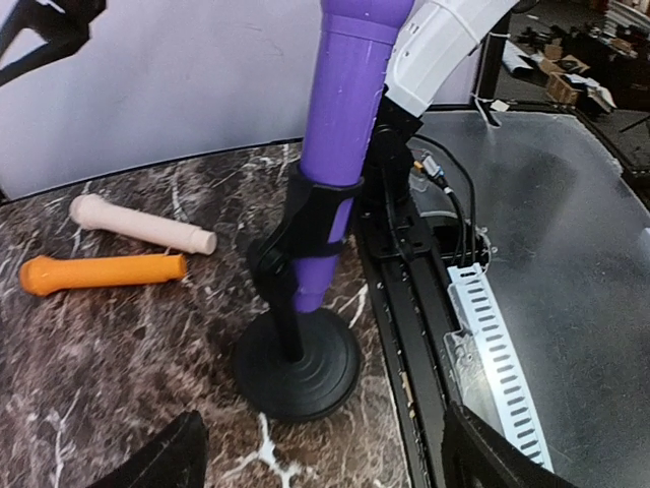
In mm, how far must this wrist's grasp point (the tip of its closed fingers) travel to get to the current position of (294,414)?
186

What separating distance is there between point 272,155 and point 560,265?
0.414 meters

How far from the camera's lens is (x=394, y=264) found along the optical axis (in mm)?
362

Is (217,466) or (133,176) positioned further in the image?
(133,176)

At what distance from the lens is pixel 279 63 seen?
483 millimetres

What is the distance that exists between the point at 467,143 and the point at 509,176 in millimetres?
88

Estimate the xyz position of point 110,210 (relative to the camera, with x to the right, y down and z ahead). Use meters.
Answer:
(-0.265, -0.044, 0.392)

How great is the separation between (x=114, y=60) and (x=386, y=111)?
0.432 metres

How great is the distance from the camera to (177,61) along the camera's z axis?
0.451 m

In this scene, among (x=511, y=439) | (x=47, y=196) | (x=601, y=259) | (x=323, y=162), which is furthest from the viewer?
(x=47, y=196)

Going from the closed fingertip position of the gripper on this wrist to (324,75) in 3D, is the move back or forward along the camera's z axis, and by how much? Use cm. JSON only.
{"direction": "forward", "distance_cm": 5.2}

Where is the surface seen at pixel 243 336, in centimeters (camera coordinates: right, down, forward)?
(-6.7, 8.2, 30.6)

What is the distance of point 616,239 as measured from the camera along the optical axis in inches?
14.12

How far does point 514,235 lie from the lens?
0.374m

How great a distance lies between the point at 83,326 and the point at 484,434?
40.2 cm

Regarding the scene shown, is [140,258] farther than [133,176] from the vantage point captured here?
No

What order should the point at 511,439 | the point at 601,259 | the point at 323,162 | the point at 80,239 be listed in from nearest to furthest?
the point at 323,162 → the point at 511,439 → the point at 601,259 → the point at 80,239

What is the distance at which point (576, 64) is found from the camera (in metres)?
2.288

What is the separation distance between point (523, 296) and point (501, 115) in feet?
1.282

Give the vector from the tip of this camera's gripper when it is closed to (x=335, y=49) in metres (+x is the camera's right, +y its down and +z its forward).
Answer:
(0.006, -0.139, 0.043)

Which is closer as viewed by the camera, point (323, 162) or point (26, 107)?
point (323, 162)

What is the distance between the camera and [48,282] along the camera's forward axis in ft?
1.089

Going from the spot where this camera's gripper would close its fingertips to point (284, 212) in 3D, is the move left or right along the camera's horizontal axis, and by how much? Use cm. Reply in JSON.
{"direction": "left", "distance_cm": 1.9}

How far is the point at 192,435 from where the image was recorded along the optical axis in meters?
0.078

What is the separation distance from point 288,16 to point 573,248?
1.633ft

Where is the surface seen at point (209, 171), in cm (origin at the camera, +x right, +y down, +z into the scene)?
(-15.5, -10.7, 48.3)

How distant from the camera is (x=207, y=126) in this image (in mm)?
546
